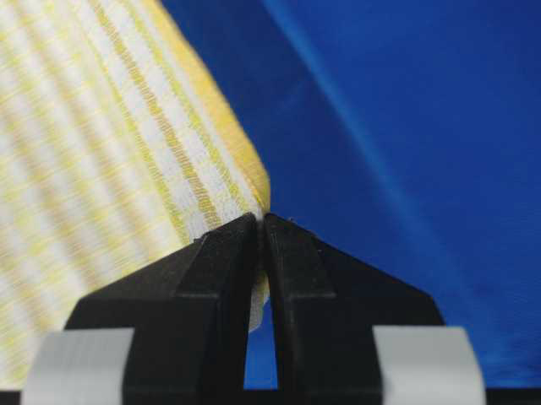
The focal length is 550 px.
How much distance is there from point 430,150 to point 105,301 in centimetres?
17.1

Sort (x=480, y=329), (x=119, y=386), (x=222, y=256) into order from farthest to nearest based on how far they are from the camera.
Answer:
(x=480, y=329) > (x=222, y=256) > (x=119, y=386)

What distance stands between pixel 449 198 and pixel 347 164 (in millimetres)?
42

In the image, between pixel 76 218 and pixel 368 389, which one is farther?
pixel 76 218

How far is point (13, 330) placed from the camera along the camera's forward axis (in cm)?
20.7

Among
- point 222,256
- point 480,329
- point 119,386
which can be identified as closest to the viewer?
point 119,386

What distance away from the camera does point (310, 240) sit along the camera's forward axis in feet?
0.406

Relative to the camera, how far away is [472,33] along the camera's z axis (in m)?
0.233

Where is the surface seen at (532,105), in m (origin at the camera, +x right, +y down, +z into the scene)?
(0.109, -0.043, 0.225)

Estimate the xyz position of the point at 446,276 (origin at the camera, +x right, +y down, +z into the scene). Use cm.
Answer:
(6.9, 2.5, 21.1)

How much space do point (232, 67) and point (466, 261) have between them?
12.4 centimetres

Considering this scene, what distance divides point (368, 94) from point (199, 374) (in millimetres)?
179

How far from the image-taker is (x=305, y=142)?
226 mm

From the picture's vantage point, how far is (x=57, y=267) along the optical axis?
0.694ft

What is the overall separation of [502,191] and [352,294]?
153 mm

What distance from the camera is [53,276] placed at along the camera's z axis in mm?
211

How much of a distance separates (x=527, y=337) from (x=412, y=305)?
0.474 feet

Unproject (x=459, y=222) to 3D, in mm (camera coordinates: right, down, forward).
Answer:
(76, 5, 216)

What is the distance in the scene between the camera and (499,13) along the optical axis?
0.766 ft

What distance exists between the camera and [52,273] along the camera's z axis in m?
0.211

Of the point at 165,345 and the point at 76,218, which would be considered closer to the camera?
the point at 165,345

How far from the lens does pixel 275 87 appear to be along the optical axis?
23.1 centimetres

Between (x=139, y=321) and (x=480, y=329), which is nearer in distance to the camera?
(x=139, y=321)
